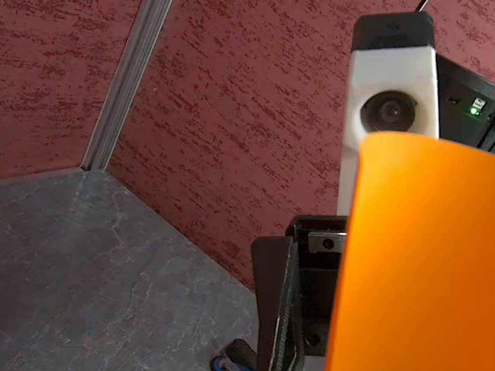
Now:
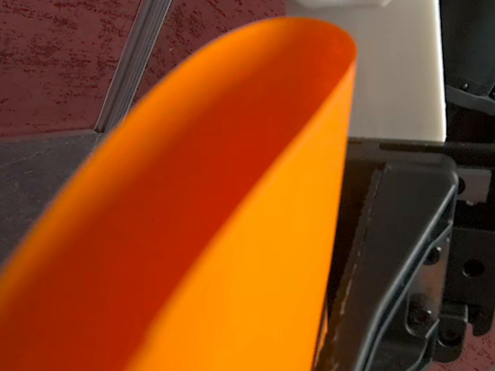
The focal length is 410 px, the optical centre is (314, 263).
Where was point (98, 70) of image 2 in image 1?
[84, 111]
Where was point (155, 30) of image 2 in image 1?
[139, 71]
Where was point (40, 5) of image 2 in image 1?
[30, 55]
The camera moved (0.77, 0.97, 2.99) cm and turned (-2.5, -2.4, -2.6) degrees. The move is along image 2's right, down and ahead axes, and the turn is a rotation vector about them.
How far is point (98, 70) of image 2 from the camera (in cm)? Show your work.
Same point in image 1: (84, 111)
Lens distortion: small, but non-square pixels can throw off triangulation
Depth ≈ 76.0 cm
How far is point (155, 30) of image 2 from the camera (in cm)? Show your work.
Same point in image 1: (139, 71)
Lens distortion: small, but non-square pixels can throw off triangulation
Depth ≈ 77.3 cm
